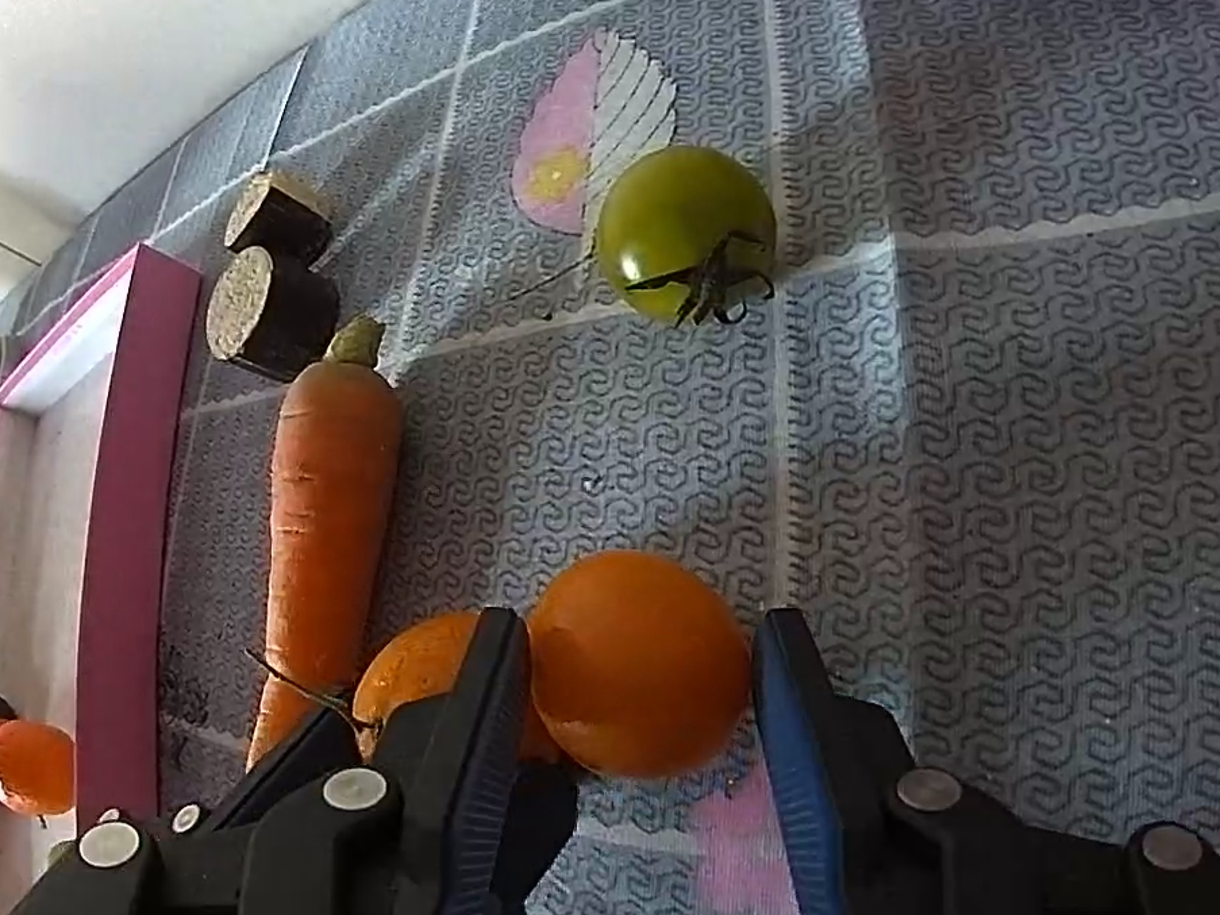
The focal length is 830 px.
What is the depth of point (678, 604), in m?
0.112
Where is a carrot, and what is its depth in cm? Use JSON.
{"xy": [337, 438], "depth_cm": 17.5}
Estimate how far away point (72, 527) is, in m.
0.294
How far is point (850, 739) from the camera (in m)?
0.087
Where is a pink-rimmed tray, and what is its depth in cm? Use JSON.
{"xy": [60, 566], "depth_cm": 29.1}
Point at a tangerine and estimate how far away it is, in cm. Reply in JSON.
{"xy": [638, 652], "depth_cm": 10.8}
